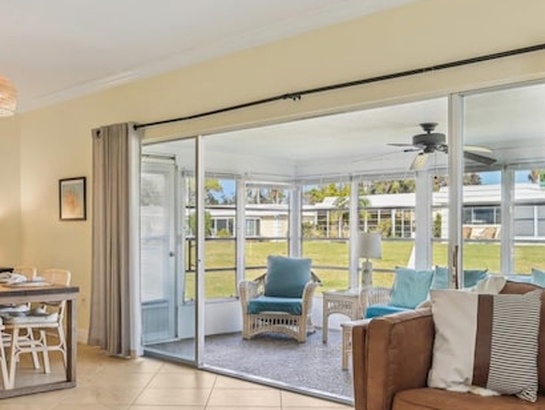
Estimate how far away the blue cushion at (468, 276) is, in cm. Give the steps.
Endpoints: (432, 277), (487, 276)
True size: about 32.1 cm
Size in pixels = sqrt((487 - 432)^2 + (277 - 276)^2) = 55 px
Focal length: about 640 px
Distance = focal length * true size / size in pixels = 640 * 32.1 / 55 = 373.5 cm
